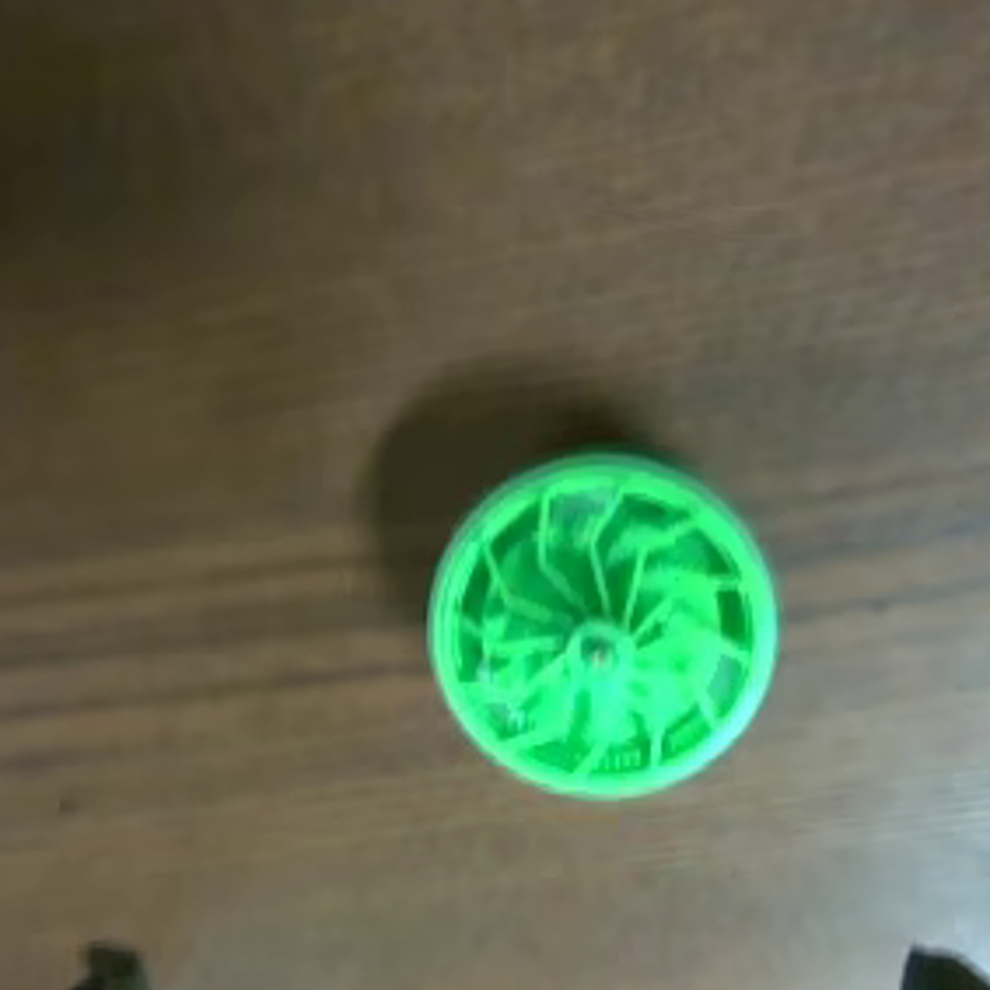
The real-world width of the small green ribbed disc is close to 5.1 cm.
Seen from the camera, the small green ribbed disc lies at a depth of 16.7 cm.
